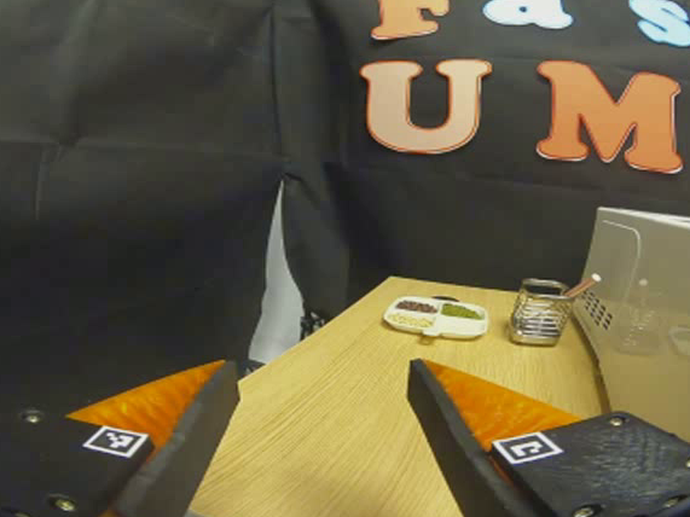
Could you check which is nearer to the camera, the wooden table located at 334,428 or the spot at pixel 604,9?

the wooden table located at 334,428

Could you check which is nearer to the camera, the spot at pixel 5,116 or the spot at pixel 610,150?

the spot at pixel 5,116

Could you check which is nearer to the camera, the spot at pixel 395,220 or the spot at pixel 131,276?

the spot at pixel 131,276

How far into the scene is the spot at pixel 628,132, counting from the camera?

~0.693 meters

Checking: how far is the spot at pixel 558,57 from my camera right now?

~0.719 meters

